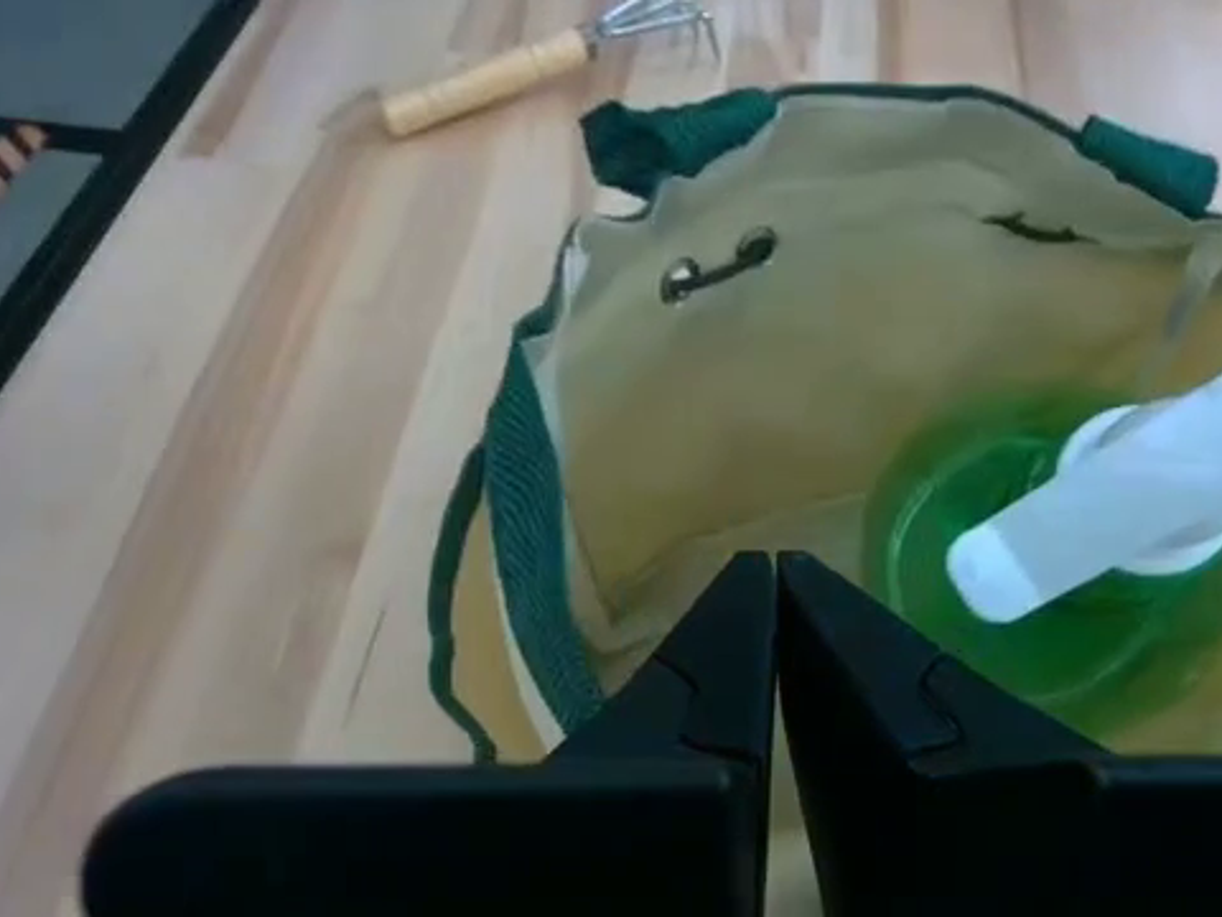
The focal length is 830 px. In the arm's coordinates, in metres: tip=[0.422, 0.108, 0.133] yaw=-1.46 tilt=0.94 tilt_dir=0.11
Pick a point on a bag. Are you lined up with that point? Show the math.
Bag: at (902, 250)
Where the gripper would land if lowered straight down: (750, 801)
Offset right in the picture ≈ 0.033 m
Offset up in the picture ≈ 0.094 m
Picture right, in the arm's axes = (cos(yaw), sin(yaw)) = (cos(-1.46), sin(-1.46)) = (0.111, -0.994)
Picture up, in the arm's axes = (-sin(yaw), cos(yaw)) = (0.994, 0.111)
Move = offset right × picture right + offset up × picture up = 0.033 × (0.111, -0.994) + 0.094 × (0.994, 0.111) = (0.097, -0.022) m
Goal = tip + move = (0.422, 0.108) + (0.097, -0.022) = (0.519, 0.086) m
Length of the move = √(0.097² + (-0.022)²) = 0.099 m
Lined up (within 0.02 m)? 0.099 ≥ 0.02, so no
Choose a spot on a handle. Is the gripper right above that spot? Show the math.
Handle: at (528, 64)
Where the gripper would land if lowered straight down: (750, 801)
Offset right in the picture ≈ -0.091 m
Offset up in the picture ≈ 0.295 m
Picture right, in the arm's axes = (cos(yaw), sin(yaw)) = (cos(-1.46), sin(-1.46)) = (0.111, -0.994)
Picture up, in the arm's axes = (-sin(yaw), cos(yaw)) = (0.994, 0.111)
Move = offset right × picture right + offset up × picture up = -0.091 × (0.111, -0.994) + 0.295 × (0.994, 0.111) = (0.283, 0.123) m
Goal = tip + move = (0.422, 0.108) + (0.283, 0.123) = (0.705, 0.231) m
Length of the move = √(0.283² + 0.123²) = 0.309 m
Lined up (within 0.02 m)? 0.309 ≥ 0.02, so no
